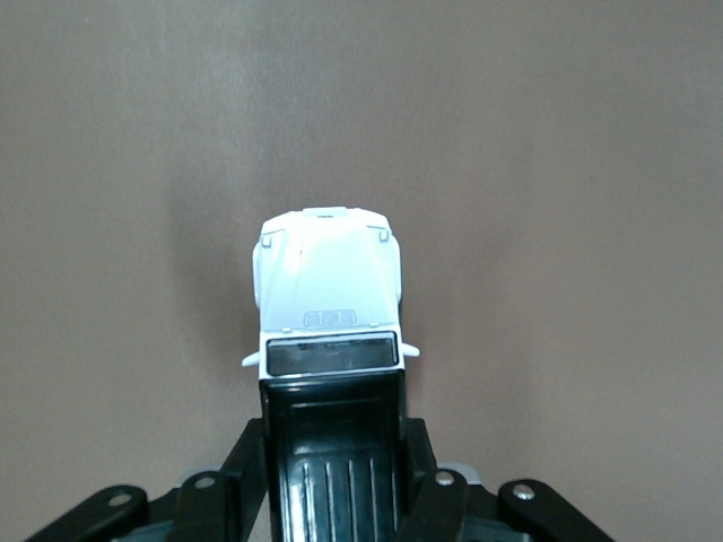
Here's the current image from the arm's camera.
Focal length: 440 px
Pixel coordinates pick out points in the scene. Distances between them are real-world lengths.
From point column 485, row 512 to point column 12, row 352 it is 0.173 m.
Seen from the camera, point column 131, row 34 lies at a depth of 0.160 m.
Point column 12, row 352 sits 0.163 m from the camera.
From the lens, point column 647, row 372 is about 0.191 m away.
From where the picture was taken, point column 80, row 209 is about 0.162 m away.
The estimated depth of point column 318, row 35 from the camera is 0.167 m.
